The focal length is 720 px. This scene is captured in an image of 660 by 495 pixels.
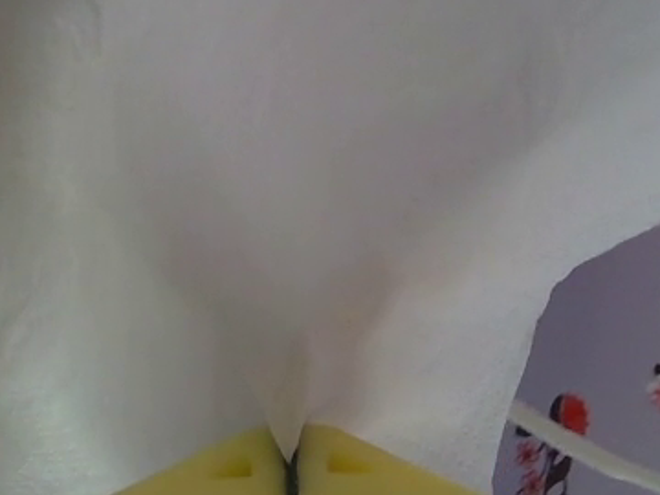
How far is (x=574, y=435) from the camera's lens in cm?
54.6

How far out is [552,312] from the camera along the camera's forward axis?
0.587 meters

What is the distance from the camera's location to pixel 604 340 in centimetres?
54.5

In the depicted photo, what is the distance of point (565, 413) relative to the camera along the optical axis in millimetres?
558

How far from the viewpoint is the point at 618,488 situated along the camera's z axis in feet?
1.689

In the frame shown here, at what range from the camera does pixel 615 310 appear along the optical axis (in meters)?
0.543

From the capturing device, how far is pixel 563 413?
55.9cm

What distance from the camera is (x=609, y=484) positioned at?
52.0 centimetres

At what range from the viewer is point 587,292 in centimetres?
56.5
